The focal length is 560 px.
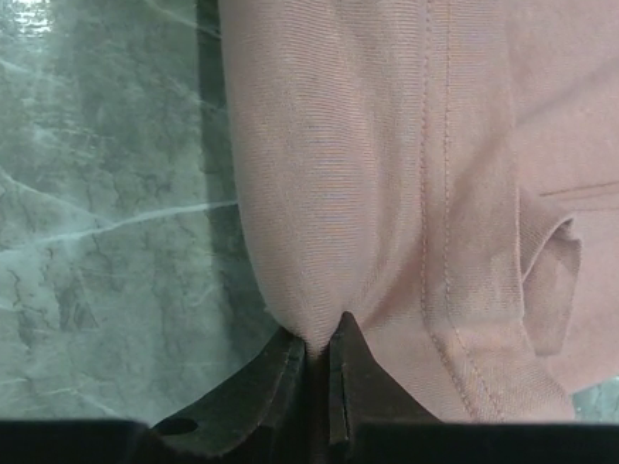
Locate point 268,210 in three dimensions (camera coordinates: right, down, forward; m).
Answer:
(-0.009, -0.005, 0.131)

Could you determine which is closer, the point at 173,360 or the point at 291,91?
the point at 291,91

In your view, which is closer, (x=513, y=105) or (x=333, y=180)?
(x=333, y=180)

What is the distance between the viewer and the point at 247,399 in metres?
0.09

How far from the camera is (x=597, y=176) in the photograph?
16.9 cm

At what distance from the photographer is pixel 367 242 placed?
138mm

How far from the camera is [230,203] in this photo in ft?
0.51

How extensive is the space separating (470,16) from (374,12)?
32mm

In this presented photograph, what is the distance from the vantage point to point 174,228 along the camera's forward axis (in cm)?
15.3

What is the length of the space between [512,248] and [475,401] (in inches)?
1.73

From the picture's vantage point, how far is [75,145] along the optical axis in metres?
0.14

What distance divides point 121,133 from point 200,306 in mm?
51

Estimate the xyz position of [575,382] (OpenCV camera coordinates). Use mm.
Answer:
(90, 51, 181)

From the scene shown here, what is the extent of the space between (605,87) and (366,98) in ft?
0.27

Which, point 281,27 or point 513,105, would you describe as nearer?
point 281,27

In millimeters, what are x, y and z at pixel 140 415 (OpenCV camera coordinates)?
(-49, 53, 162)

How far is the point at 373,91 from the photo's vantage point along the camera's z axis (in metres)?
0.13

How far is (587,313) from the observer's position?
0.580 ft

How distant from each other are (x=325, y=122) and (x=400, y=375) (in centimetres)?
7.3

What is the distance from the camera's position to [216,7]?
0.14m

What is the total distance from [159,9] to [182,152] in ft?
0.12
